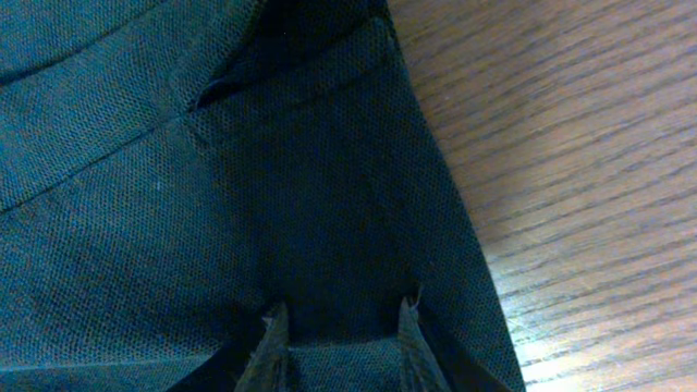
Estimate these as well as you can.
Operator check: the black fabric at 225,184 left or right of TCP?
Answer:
left
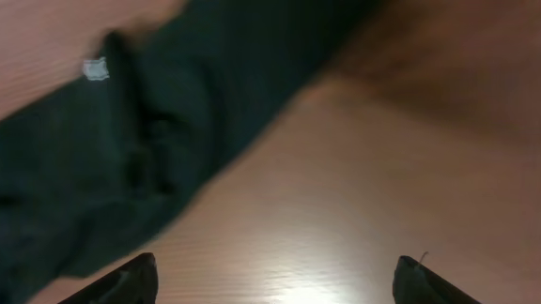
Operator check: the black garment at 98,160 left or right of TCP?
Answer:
left
